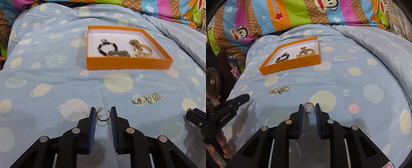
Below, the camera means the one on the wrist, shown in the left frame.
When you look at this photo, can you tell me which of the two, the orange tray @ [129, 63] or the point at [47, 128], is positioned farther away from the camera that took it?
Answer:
The farther one is the orange tray @ [129, 63].
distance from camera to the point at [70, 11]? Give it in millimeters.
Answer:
Looks like 436 mm.
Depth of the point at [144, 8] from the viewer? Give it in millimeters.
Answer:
It's 522 mm away.
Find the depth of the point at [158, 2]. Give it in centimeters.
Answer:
About 51.0 cm.
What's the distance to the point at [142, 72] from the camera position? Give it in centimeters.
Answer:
22.1 cm from the camera.
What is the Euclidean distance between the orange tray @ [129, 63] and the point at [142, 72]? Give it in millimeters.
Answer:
They're about 36 mm apart.
